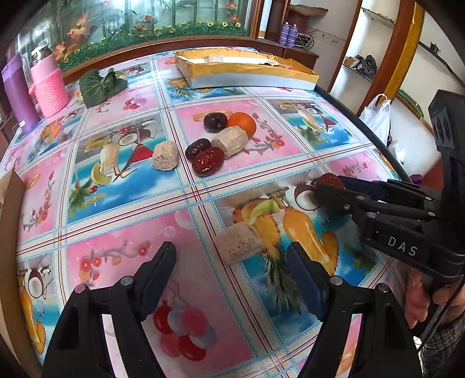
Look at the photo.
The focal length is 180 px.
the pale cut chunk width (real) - 1 inch
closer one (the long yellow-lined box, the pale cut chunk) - the pale cut chunk
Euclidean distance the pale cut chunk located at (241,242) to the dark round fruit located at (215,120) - 5 inches
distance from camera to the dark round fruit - 7 inches
